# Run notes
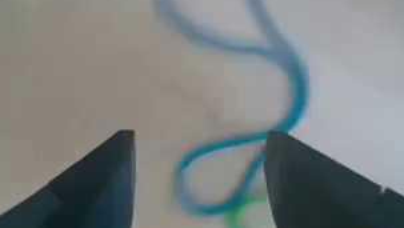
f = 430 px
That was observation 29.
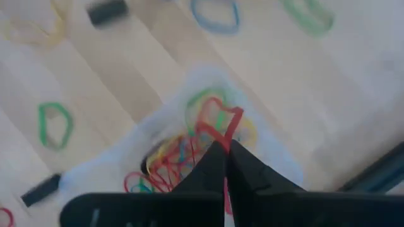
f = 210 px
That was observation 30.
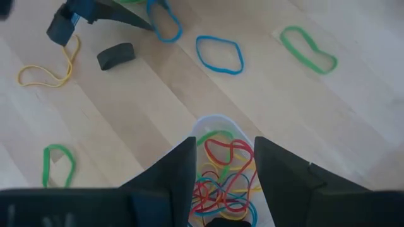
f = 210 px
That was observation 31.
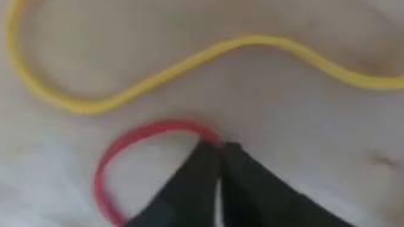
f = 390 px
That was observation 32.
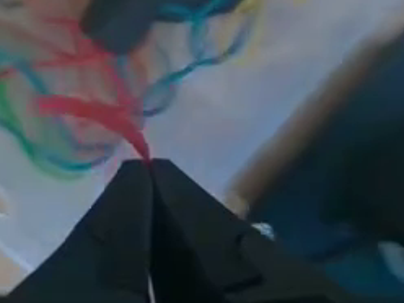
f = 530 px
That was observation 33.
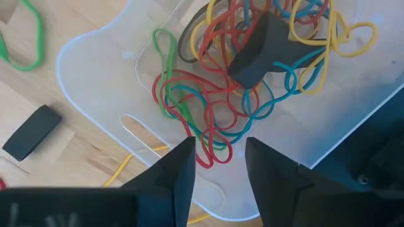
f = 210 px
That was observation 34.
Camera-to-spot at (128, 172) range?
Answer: Approx. 204 mm
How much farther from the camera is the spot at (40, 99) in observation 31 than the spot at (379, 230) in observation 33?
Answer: 51 mm
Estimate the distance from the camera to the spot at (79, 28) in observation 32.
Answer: Approx. 83 mm
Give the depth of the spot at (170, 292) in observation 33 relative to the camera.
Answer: Approx. 84 mm
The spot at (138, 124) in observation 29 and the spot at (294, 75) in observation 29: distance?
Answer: Approx. 66 mm
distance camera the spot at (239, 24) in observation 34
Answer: Approx. 144 mm
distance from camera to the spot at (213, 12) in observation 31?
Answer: Approx. 273 mm
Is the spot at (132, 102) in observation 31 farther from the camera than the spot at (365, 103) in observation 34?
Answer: Yep
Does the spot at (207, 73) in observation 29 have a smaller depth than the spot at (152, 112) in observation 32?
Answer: Nope
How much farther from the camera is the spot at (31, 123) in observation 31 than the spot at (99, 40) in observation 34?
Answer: 115 mm
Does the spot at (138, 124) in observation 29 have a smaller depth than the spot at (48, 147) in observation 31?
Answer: Yep
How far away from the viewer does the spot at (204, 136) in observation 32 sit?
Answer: Approx. 97 mm
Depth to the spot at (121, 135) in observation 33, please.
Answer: Approx. 238 mm
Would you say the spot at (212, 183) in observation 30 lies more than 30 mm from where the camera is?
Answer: Yep
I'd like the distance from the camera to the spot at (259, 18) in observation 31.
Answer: Approx. 264 mm
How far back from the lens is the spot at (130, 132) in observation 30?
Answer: Approx. 273 mm
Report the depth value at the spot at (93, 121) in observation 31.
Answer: Approx. 279 mm
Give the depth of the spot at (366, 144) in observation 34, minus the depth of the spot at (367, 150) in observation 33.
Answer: -70 mm
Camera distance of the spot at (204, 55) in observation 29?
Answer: Approx. 174 mm
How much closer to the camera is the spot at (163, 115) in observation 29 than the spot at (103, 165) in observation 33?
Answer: 68 mm
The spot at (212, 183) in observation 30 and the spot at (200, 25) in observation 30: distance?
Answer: Approx. 236 mm
